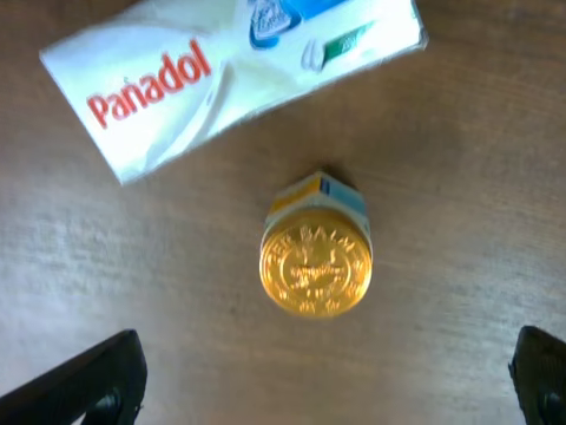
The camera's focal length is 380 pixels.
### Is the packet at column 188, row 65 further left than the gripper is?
yes

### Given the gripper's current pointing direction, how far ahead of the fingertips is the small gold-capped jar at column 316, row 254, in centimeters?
3.7 cm along the approach axis.

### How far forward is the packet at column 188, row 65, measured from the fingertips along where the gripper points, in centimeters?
6.1 cm more.

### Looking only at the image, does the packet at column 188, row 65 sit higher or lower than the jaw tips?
In the image, the packet at column 188, row 65 appears higher than the jaw tips.

